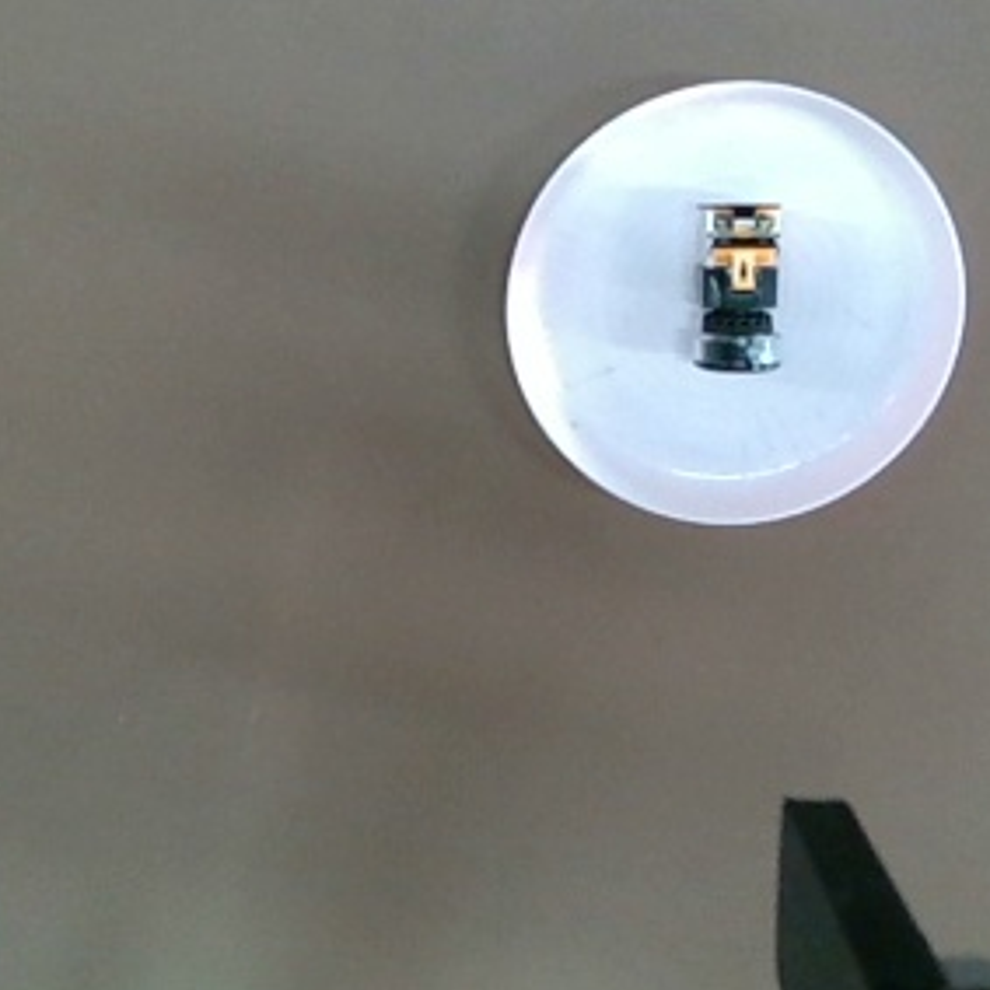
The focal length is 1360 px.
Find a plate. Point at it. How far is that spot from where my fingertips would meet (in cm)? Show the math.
Where the fingertips would meet: at (395, 830), depth ≈ 16.4 cm
Plate: at (697, 446), depth ≈ 58.0 cm
Ahead = object depth - fingertip depth = 58.0 - 16.4 = 41.6 cm
Right of the fingertips ≈ 10.2 cm
Down from the fingertips ≈ -1.3 cm
Total distance = √(ahead² + right² + down²) = √(41.6² + 10.2² + (-1.3)²) = 42.9 cm
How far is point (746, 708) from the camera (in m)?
0.62
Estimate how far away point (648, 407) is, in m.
0.58
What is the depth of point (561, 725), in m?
0.62
